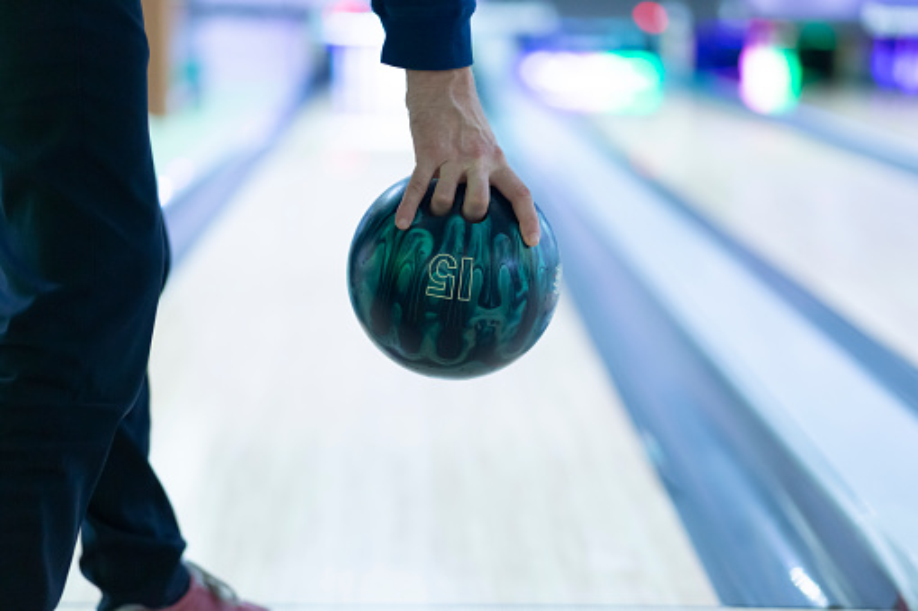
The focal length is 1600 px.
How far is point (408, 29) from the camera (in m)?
1.553
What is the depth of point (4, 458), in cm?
137.5
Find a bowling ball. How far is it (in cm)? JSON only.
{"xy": [451, 285], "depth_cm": 162.5}
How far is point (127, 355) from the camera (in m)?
1.434
